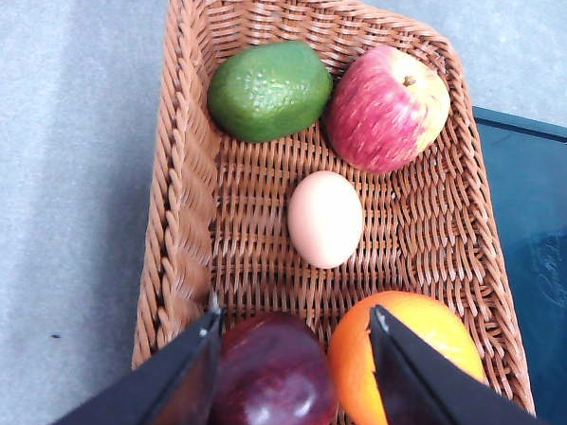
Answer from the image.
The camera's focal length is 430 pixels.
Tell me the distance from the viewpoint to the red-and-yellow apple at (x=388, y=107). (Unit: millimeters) approx. 244 millimeters
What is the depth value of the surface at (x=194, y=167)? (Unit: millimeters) approx. 225 millimeters
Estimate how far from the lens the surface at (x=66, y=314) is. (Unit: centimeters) approx. 22.5 centimeters
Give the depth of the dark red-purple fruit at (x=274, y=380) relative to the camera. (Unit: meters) approx. 0.176 meters
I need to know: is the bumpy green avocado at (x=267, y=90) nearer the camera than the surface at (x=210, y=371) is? nope
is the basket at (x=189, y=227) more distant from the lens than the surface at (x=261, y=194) nope
